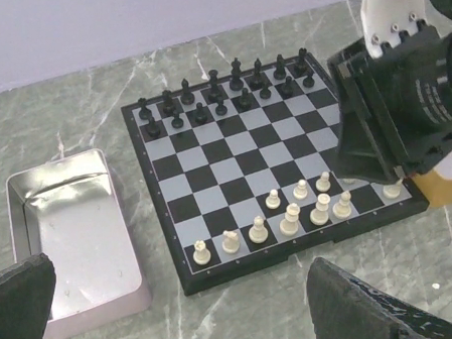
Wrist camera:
the tray at (65,219) horizontal offset from tool tip: left by 15 cm
TCP to the tray at (65,219) along tool axis: 23 cm
